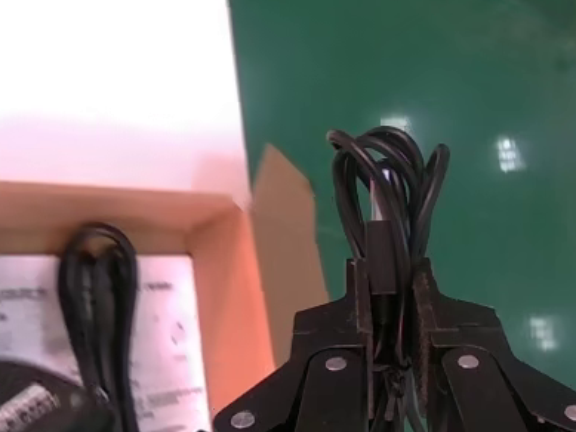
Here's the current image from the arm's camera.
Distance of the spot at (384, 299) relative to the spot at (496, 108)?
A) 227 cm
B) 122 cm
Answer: A)
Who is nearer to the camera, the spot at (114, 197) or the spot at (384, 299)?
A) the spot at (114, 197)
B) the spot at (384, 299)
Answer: B)
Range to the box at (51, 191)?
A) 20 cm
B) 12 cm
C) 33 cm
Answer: C)
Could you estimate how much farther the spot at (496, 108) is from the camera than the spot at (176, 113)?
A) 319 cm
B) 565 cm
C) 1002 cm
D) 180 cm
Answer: D)
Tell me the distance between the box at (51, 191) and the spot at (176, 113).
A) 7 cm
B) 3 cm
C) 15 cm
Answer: C)
